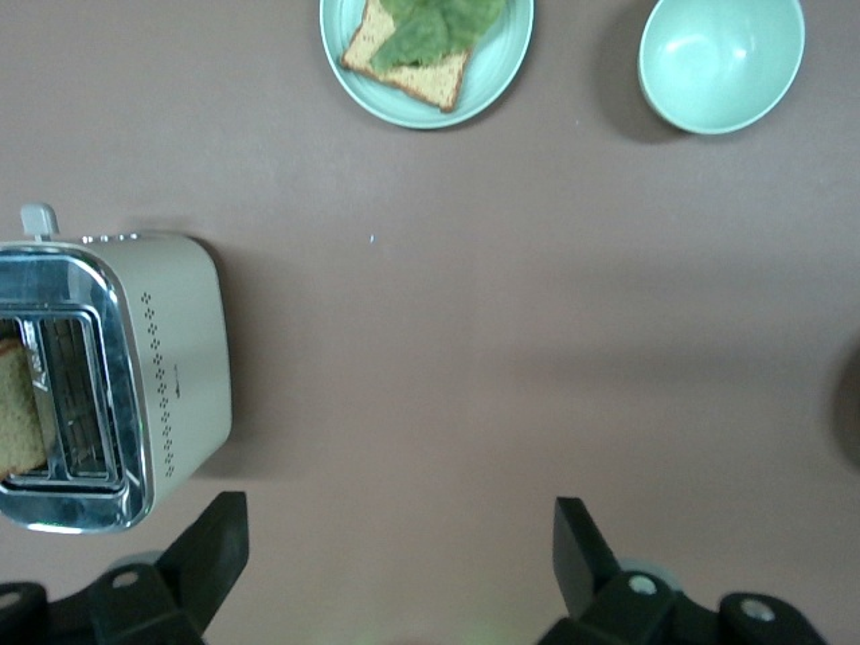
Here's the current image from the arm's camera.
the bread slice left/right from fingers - 13.0 in to the left.
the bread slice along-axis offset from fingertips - 10.0 in.
